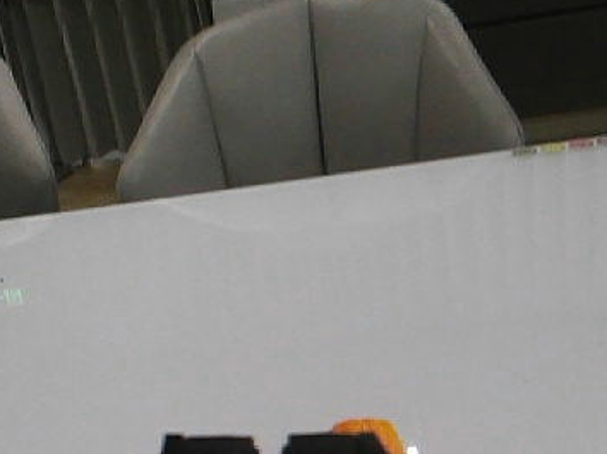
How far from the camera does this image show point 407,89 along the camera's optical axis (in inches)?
40.64

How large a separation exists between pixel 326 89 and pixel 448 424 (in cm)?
68.0

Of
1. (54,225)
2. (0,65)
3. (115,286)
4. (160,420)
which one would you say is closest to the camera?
(160,420)

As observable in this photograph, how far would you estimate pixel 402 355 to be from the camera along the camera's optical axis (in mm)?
536

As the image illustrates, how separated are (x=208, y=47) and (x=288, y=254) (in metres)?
0.45

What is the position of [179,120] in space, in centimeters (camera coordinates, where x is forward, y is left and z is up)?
(104.5, 15.4, 13.1)

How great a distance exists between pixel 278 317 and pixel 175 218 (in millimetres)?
278

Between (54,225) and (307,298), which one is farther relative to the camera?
(54,225)

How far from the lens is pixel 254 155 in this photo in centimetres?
107.6

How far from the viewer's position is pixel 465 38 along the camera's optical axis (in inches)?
40.32

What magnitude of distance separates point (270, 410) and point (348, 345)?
0.09 m

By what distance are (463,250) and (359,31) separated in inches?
17.99

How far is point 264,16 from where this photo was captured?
1089 mm

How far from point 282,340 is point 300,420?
0.343ft

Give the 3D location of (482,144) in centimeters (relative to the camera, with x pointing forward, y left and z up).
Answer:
(95.2, -19.7, 9.0)

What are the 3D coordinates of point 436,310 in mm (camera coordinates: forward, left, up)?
(587, -92, -58)

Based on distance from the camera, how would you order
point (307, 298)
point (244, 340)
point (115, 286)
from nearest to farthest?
point (244, 340)
point (307, 298)
point (115, 286)

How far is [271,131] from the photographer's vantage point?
1079 millimetres

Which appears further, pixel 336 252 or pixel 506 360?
pixel 336 252

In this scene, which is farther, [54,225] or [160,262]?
[54,225]

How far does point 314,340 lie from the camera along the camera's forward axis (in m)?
0.57

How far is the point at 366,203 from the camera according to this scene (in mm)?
821

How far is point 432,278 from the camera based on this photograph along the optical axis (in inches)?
25.14
